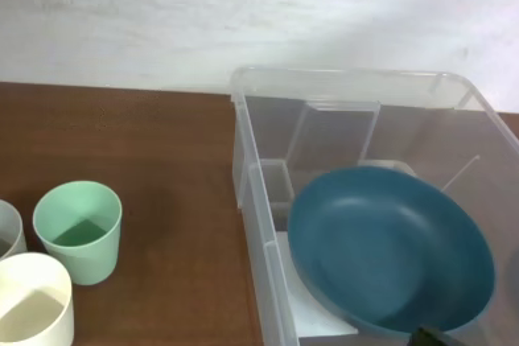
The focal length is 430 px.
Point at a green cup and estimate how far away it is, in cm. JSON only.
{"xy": [78, 210], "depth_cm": 42.2}
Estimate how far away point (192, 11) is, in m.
0.563
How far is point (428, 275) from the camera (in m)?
0.450
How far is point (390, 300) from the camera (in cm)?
43.7
